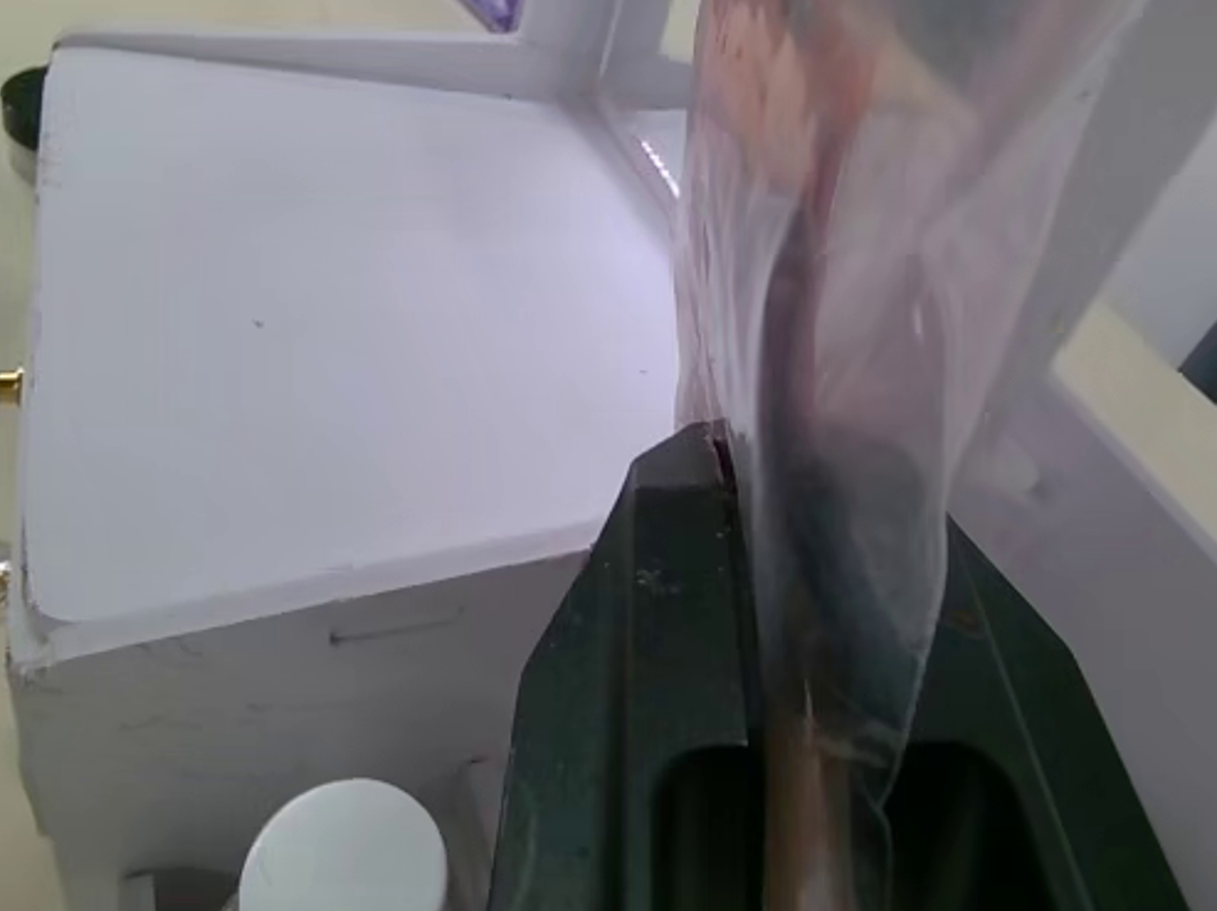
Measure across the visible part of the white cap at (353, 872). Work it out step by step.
Real size ≈ 2.2 cm
Opposite edges: (243, 872), (445, 872)
Size in pixels = 445 - 243 = 202 px
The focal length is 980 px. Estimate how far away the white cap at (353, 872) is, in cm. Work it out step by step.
Depth = focal length · real size / size in pixels = 980 · 2.2 / 202 = 10.7 cm
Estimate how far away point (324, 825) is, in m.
0.110
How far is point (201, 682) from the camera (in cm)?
12.1
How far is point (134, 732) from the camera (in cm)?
12.3
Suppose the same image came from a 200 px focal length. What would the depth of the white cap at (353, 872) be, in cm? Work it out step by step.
Depth = focal length · real size / size in pixels = 200 · 2.2 / 202 = 2.2 cm
